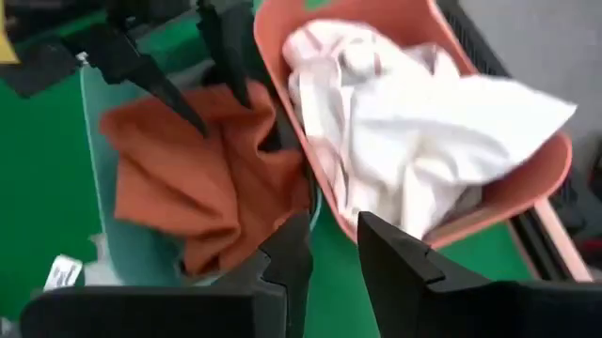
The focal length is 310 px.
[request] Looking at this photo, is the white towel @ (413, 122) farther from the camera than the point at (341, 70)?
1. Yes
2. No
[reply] 2.
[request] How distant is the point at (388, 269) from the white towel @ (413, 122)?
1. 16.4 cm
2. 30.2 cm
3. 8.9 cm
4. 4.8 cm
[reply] 1.
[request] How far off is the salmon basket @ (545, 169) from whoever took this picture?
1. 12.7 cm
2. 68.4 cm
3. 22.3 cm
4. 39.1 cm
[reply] 3.
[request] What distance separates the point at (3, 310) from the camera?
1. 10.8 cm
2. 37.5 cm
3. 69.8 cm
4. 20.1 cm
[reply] 2.
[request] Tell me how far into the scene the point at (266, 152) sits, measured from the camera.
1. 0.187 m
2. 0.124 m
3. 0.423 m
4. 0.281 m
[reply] 4.
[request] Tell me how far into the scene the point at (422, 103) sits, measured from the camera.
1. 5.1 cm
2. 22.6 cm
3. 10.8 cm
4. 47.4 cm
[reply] 2.
